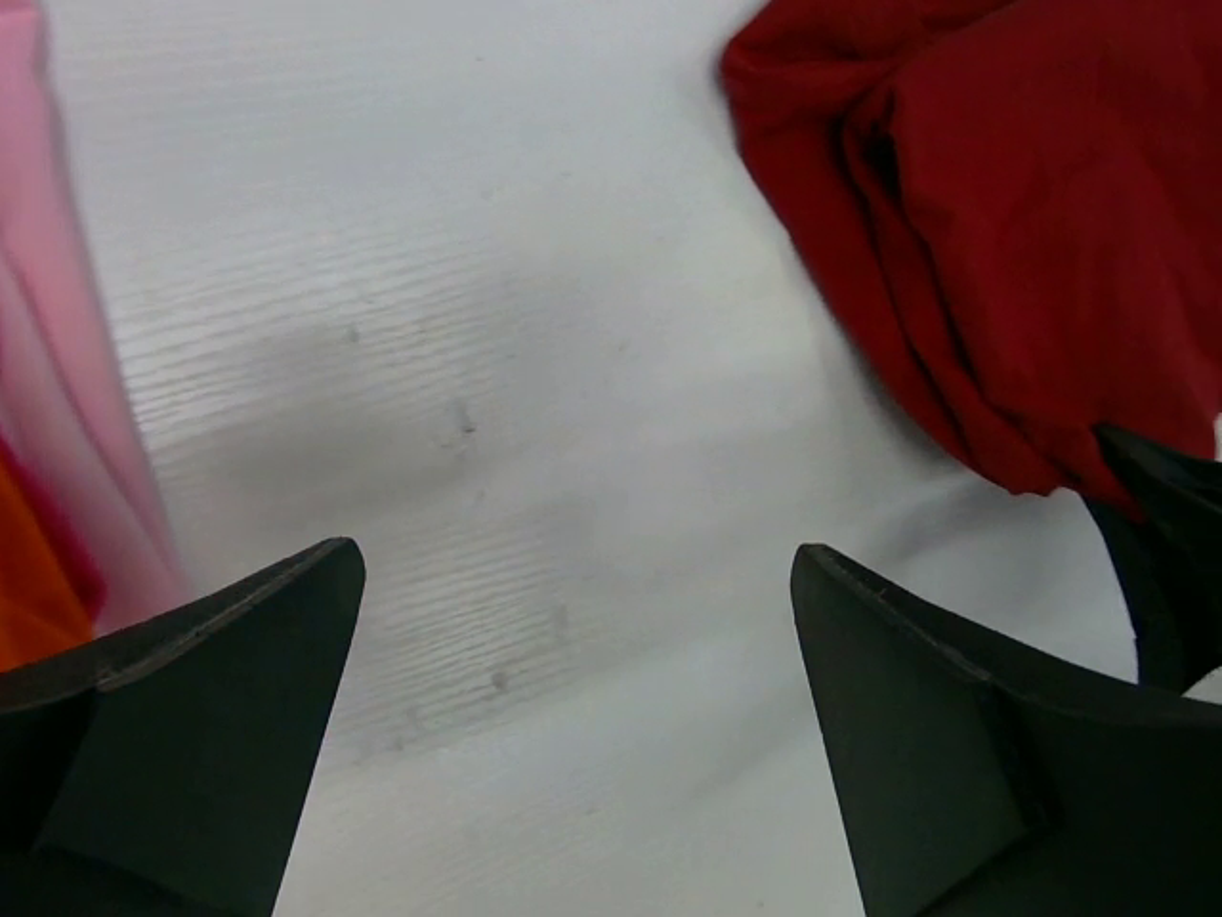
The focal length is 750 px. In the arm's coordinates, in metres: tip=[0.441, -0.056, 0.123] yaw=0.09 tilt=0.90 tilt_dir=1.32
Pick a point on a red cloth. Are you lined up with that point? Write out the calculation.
Red cloth: pixel (990, 176)
Spot straight below the gripper: (468, 507)
Error right in the picture ≈ 0.181 m
Error up in the picture ≈ 0.117 m
Picture right, in the arm's axes = (cos(yaw), sin(yaw)) = (cos(0.09), sin(0.09)) = (0.996, 0.090)
Picture up, in the arm's axes = (-sin(yaw), cos(yaw)) = (-0.090, 0.996)
Move = error right × picture right + error up × picture up = 0.181 × (0.996, 0.090) + 0.117 × (-0.090, 0.996) = (0.170, 0.133) m
Target = tip + move = (0.441, -0.056) + (0.170, 0.133) = (0.611, 0.077) m
Distance to move = √(0.170² + 0.133²) = 0.216 m
Lined up (within 0.02 m)? 0.216 ≥ 0.02, so no
